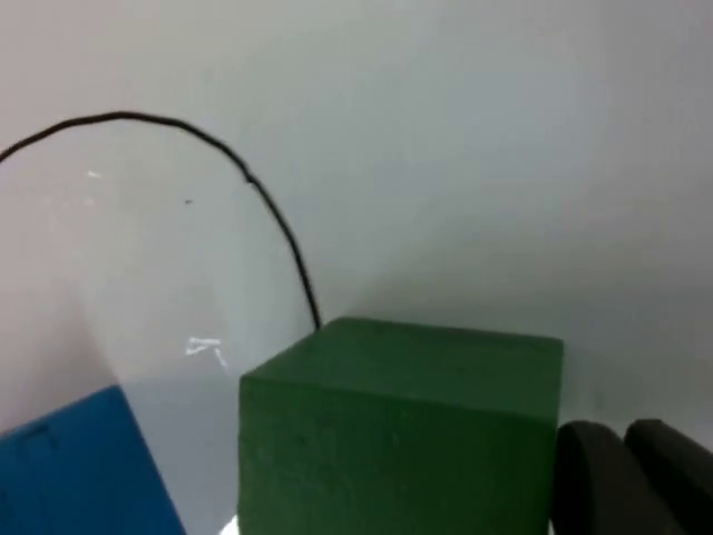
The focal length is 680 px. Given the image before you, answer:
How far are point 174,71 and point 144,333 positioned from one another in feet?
0.218

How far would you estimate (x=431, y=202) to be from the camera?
150 mm

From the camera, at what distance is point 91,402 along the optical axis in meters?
0.172

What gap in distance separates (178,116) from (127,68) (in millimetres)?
18

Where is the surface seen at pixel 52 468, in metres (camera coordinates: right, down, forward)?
(-0.067, 0.040, 0.152)

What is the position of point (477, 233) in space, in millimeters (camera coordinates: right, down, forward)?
(27, -12, 147)

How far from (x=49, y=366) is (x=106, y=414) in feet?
0.090

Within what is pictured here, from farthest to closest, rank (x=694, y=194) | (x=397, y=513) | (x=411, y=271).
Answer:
(x=411, y=271), (x=694, y=194), (x=397, y=513)

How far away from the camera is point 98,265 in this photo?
0.588 feet

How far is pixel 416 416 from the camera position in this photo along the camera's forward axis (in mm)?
102

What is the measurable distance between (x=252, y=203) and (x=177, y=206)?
0.81 inches

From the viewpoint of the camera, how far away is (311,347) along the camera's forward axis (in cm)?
13.2

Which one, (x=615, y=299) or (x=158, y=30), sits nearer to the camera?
(x=615, y=299)

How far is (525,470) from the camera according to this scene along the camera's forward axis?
9.7cm

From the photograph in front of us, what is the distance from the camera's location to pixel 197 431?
0.579ft

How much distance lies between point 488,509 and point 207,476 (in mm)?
99

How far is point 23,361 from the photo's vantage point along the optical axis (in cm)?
19.1

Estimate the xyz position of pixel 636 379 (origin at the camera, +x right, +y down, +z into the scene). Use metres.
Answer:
(0.058, 0.019, 0.141)

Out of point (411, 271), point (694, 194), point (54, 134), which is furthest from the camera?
point (54, 134)

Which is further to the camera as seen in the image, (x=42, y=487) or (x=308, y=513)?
(x=42, y=487)

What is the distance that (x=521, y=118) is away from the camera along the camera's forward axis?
14.1 cm

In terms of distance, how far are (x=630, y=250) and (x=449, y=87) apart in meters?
0.050
